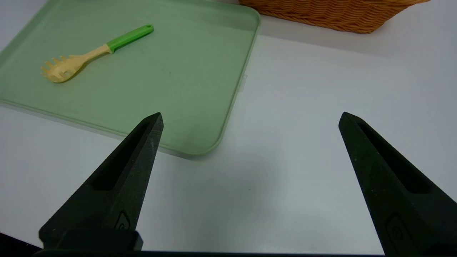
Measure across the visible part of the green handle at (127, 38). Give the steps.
Real size ≈ 7.7 cm
Edge pixels: (109, 48), (152, 25)
Size in pixels = √((152 − 109)² + (48 − 25)²) = 49 px
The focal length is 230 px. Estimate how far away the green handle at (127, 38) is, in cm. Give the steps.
Distance from the camera = focal length × real size ÷ size in pixels = 230 × 7.7 ÷ 49 = 36.1 cm
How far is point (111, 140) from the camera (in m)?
0.304
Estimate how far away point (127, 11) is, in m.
0.402
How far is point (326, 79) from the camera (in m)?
0.328
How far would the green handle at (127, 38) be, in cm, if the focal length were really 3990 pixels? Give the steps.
Distance from the camera = focal length × real size ÷ size in pixels = 3990 × 7.7 ÷ 49 = 627.0 cm
